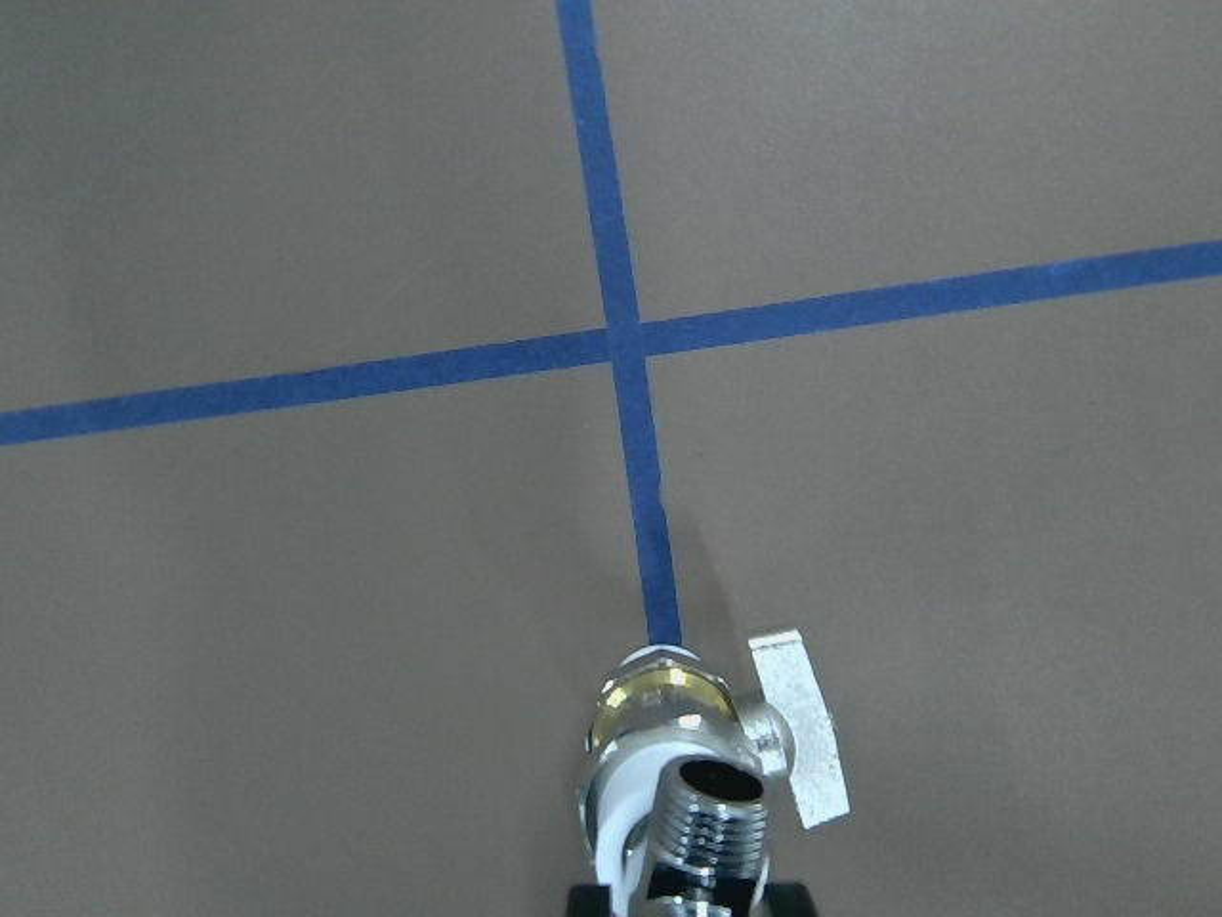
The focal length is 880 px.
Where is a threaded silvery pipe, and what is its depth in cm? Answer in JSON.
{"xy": [707, 849], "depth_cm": 14.0}
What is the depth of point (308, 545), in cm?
26.6
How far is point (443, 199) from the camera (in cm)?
26.0
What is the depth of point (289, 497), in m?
0.266
